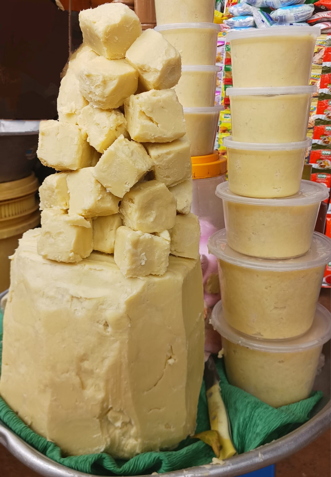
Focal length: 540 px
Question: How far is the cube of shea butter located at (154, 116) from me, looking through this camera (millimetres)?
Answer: That's 642 millimetres.

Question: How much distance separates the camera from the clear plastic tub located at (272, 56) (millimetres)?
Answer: That's 738 millimetres.

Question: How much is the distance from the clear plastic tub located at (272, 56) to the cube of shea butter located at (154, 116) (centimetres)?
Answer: It comes to 21.4 centimetres.

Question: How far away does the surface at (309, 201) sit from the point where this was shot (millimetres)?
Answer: Its depth is about 783 millimetres.

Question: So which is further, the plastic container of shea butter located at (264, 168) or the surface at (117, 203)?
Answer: The plastic container of shea butter located at (264, 168) lies farther out.

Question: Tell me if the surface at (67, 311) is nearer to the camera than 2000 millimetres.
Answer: Yep.

